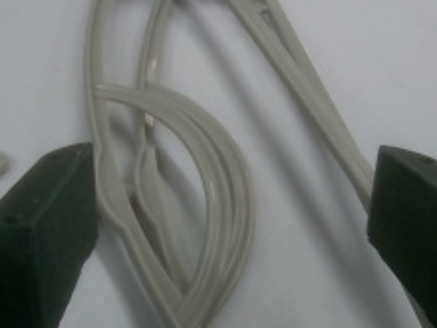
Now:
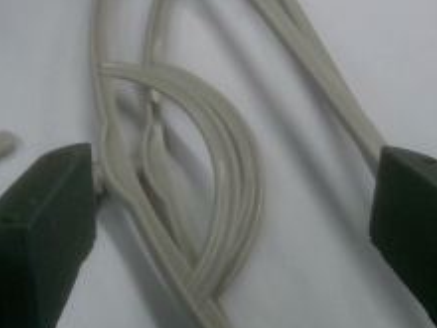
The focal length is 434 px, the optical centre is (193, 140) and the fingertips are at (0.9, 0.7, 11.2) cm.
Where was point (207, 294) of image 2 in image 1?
[197, 323]
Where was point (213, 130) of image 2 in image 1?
[204, 152]
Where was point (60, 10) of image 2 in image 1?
[55, 29]
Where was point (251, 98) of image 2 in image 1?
[243, 121]
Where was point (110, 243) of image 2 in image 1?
[102, 268]
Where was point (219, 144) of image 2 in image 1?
[210, 166]
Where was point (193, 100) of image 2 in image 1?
[186, 123]
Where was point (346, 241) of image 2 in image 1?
[334, 265]
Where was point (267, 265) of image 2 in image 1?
[256, 291]
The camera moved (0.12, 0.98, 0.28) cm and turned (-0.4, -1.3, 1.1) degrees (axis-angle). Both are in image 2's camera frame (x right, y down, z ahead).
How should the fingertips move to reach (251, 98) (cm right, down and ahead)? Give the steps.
Same point in image 1: (243, 121)
Lens distortion: small
With the camera's turn undone = (243, 121) rotated by (0.4, 1.3, -1.1) degrees = (253, 117)
Disparity in y = 117 - 98 = 19 px
Pixels from centre = 117 - 140 = -23 px
Depth = (focal length * move down - pixels from centre * move ahead) / disparity = (434 * 0.98 - (-23) * 0.28) / 19 = (425.32 - (-6.44)) / 19 = 431.76 / 19 = 22.7 cm
Right of the camera = (x - centre x) * depth / focal length = (251 - 193) * 22.7 / 434 = 3.0 cm
Down from the camera = (y - centre y) * depth / focal length = (98 - 140) * 22.7 / 434 = -2.2 cm
Offset = (right, down, depth) - fingertips = (3.0, -2.2, 22.7) - (0.9, 0.7, 11.2) = (2.1, -2.9, 11.5) cm
Between the fingers? no
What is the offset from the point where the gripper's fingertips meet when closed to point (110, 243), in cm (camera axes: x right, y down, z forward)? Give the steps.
Same point in image 1: (102, 268)
Lens distortion: small
With the camera's turn undone = (102, 268) rotated by (0.4, 1.3, -1.1) degrees = (115, 266)
Disparity in y = 266 - 243 = 23 px
Pixels from centre = 266 - 140 = 126 px
Depth = (focal length * move down - pixels from centre * move ahead) / disparity = (434 * 0.98 - 126 * 0.28) / 23 = (425.32 - 35.28) / 23 = 390.04 / 23 = 17.0 cm
Right of the camera = (x - centre x) * depth / focal length = (110 - 193) * 17.0 / 434 = -3.3 cm
Down from the camera = (y - centre y) * depth / focal length = (243 - 140) * 17.0 / 434 = 4.0 cm
Offset = (right, down, depth) - fingertips = (-3.3, 4.0, 17.0) - (0.9, 0.7, 11.2) = (-4.2, 3.3, 5.8) cm
Between the fingers? no
